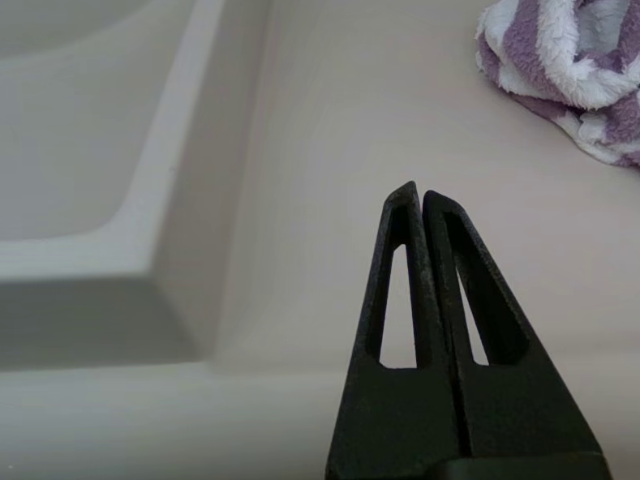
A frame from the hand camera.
Now determine: the spot at pixel 629,238 or the spot at pixel 456,57, which is farther from the camera?
Answer: The spot at pixel 456,57.
Between the spot at pixel 78,291 and the spot at pixel 629,238, how far is it, in m?
Answer: Roughly 0.207 m.
How much distance separates the camera from the spot at pixel 538,92, in m?
Answer: Roughly 0.241 m.
How far is the spot at pixel 152,324 from me, looking through this camera, in m?
Answer: Roughly 0.180 m.
depth check: the spot at pixel 135,40 beyond the spot at pixel 78,291? (yes/no)
Answer: Yes.
Depth to the spot at pixel 168,130, please. In m, please.
Answer: Roughly 0.201 m.
What's the length of the vector from the spot at pixel 152,324 to the spot at pixel 135,40, in m?
Answer: Roughly 0.265 m.
